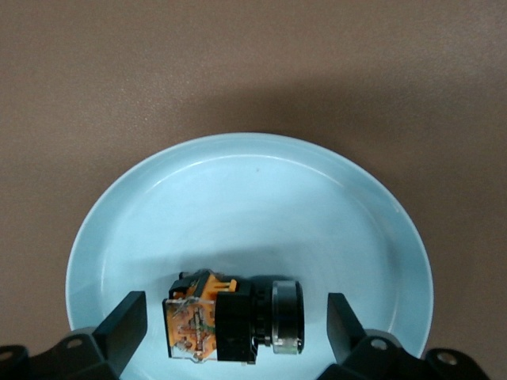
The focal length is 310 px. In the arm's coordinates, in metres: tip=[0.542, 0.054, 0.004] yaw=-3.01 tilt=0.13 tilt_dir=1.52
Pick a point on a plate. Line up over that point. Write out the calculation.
Plate: at (231, 203)
Going straight down, the gripper lands at: (236, 309)
Gap right in the image ≈ -0.001 m
Gap up in the image ≈ 0.058 m
Image right, in the arm's axes = (cos(yaw), sin(yaw)) = (cos(-3.01), sin(-3.01)) = (-0.991, -0.131)
Image up, in the arm's axes = (-sin(yaw), cos(yaw)) = (0.131, -0.991)
Move = gap right × image right + gap up × image up = -0.001 × (-0.991, -0.131) + 0.058 × (0.131, -0.991) = (0.009, -0.057) m
Target = tip + move = (0.542, 0.054) + (0.009, -0.057) = (0.551, -0.003) m
Length of the move = √(0.009² + (-0.057)²) = 0.058 m
Lined up before the move (within 0.02 m)? 0.058 ≥ 0.02, so no
